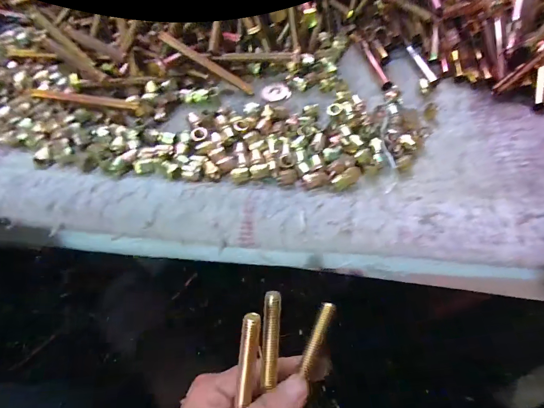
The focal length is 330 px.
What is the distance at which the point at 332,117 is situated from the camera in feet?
0.961

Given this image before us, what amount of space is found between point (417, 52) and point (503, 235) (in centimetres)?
20.8

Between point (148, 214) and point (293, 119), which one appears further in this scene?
point (293, 119)

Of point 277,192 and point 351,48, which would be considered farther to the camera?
point 351,48

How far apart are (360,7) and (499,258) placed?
29.3 cm

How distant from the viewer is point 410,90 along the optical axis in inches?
12.72

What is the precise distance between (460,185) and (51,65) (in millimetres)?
394

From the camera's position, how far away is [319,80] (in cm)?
32.4

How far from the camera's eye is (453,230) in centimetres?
23.3

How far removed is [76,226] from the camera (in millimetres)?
243

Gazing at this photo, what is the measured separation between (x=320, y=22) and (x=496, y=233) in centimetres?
27.3

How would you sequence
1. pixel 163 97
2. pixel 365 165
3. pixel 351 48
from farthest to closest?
pixel 351 48, pixel 163 97, pixel 365 165

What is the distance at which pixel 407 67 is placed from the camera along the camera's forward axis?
13.29 inches

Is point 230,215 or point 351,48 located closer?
point 230,215

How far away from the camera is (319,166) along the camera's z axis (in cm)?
26.6

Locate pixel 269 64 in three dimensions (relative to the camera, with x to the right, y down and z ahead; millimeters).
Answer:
(-2, -138, 331)

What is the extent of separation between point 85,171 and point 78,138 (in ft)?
0.116

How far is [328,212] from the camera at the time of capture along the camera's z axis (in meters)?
0.243

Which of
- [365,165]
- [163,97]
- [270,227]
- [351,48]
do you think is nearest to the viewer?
[270,227]

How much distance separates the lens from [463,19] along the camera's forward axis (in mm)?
323

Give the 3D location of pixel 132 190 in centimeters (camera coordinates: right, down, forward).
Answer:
(-10.7, -1.0, 25.5)

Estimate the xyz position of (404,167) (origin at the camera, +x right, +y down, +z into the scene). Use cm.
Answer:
(10.7, -3.0, 27.0)

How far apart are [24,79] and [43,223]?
0.547 ft
